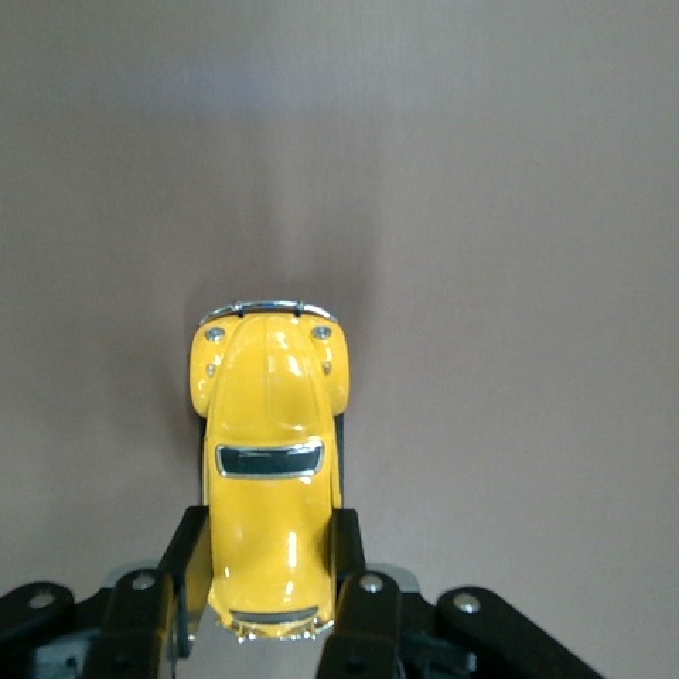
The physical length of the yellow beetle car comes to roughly 10 cm.
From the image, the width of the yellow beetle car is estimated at 4 cm.
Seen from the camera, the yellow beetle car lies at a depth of 15 cm.
